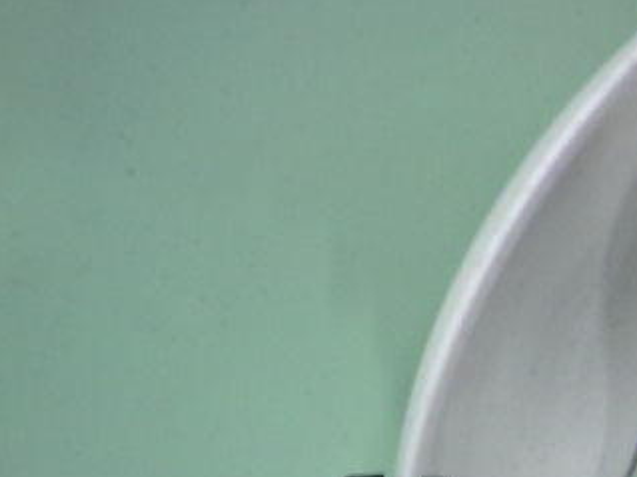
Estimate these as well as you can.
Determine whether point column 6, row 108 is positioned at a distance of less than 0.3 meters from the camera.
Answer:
yes
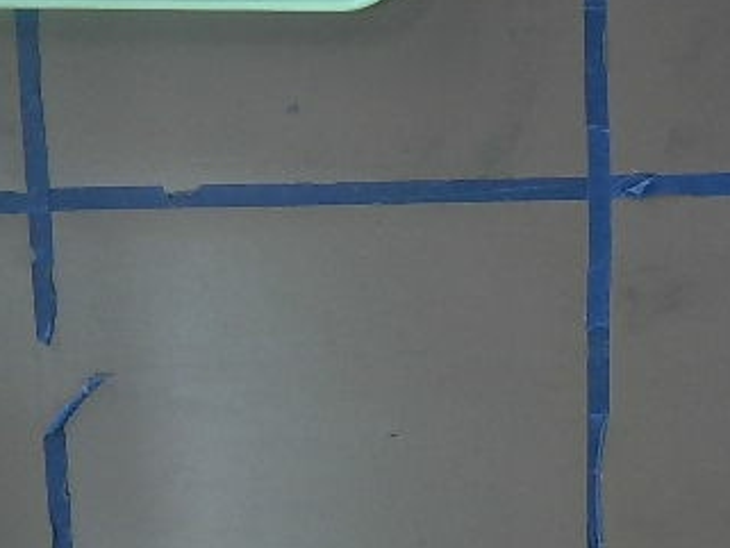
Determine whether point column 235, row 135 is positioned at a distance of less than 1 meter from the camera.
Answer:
yes
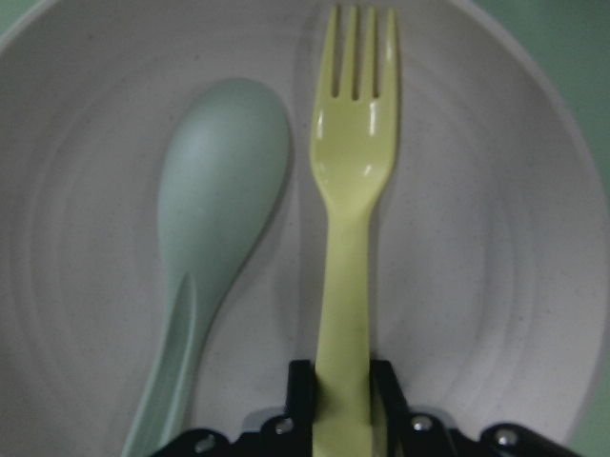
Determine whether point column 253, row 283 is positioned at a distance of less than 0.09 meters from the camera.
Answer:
no
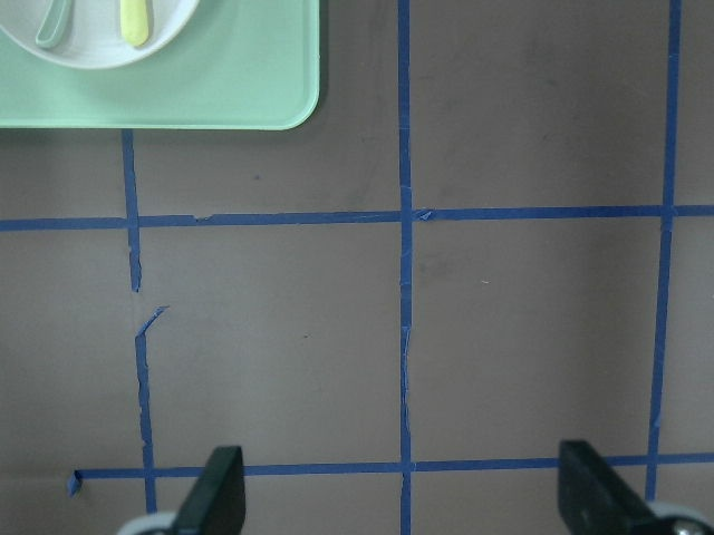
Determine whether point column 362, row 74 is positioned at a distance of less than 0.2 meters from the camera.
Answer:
no
